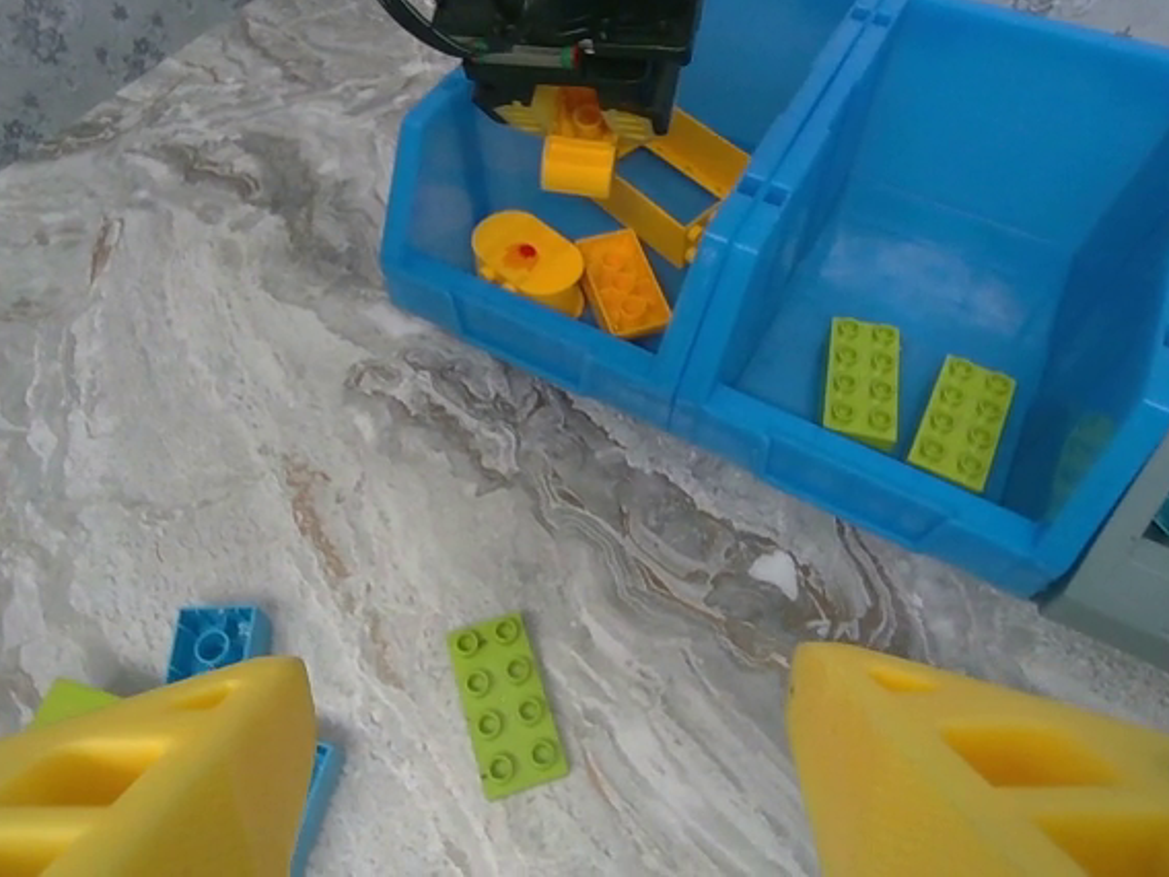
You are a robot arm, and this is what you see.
Q1. To shrink the gap between the blue brick seen at (x=215, y=635) and the green lego seen at (x=499, y=676), which way in the picture should the blue brick seen at (x=215, y=635) be slid, left or right?
A1. Right

Q2. On a mirror-reversed display of this view, which side of the blue brick seen at (x=215, y=635) would the green lego seen at (x=499, y=676) show up on, left or right?
A2. Left

Q3. Suppose the blue bin seen at (x=982, y=186) and a cup placed at the exact middle of the image trade positions. Which way does the cup travel, left or right?
A3. Right

